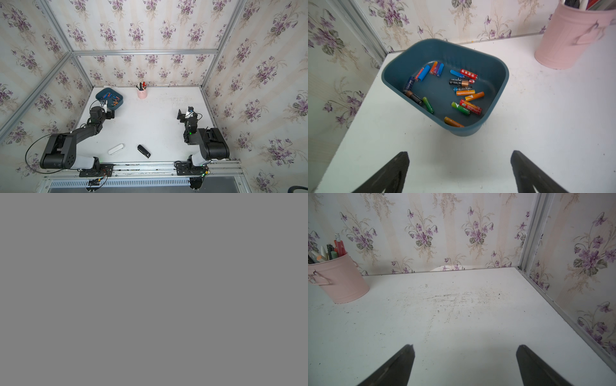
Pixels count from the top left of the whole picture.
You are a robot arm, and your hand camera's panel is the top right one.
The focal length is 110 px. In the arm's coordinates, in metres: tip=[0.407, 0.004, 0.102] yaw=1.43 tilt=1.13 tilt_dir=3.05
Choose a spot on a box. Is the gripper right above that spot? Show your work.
Box: pixel (458, 50)
Going straight down, the gripper lands at: (467, 168)
Offset right in the picture ≈ -0.008 m
Offset up in the picture ≈ 0.223 m
Picture right, in the arm's axes = (cos(yaw), sin(yaw)) = (cos(1.43), sin(1.43)) = (0.140, 0.990)
Picture up, in the arm's axes = (-sin(yaw), cos(yaw)) = (-0.990, 0.140)
Move = offset right × picture right + offset up × picture up = -0.008 × (0.140, 0.990) + 0.223 × (-0.990, 0.140) = (-0.222, 0.023) m
Target = tip + move = (0.407, 0.004) + (-0.222, 0.023) = (0.185, 0.027) m
Distance to move = √((-0.222)² + 0.023²) = 0.223 m
Lined up (within 0.02 m)? 0.223 ≥ 0.02, so no
